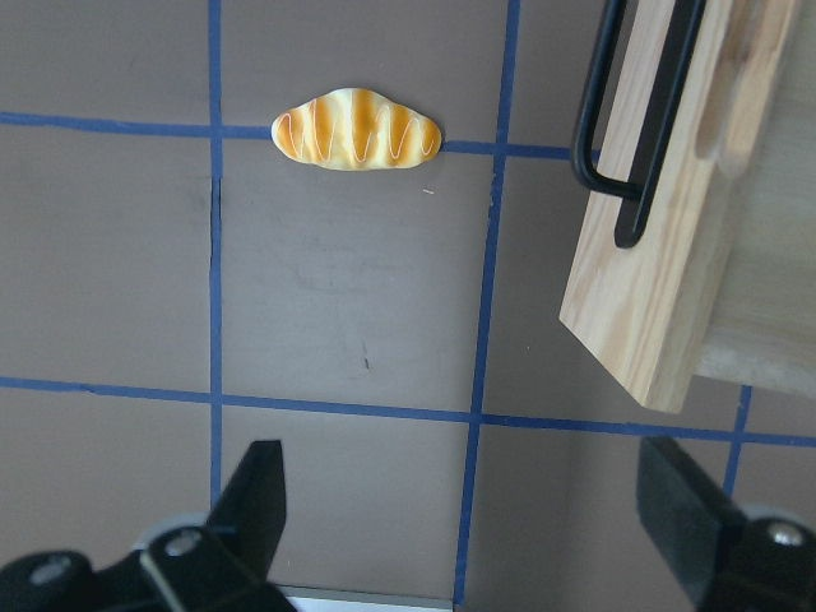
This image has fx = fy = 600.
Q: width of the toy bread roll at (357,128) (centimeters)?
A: around 6.0 cm
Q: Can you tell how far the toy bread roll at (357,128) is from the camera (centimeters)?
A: around 44.5 cm
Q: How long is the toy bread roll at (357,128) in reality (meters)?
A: around 0.129 m
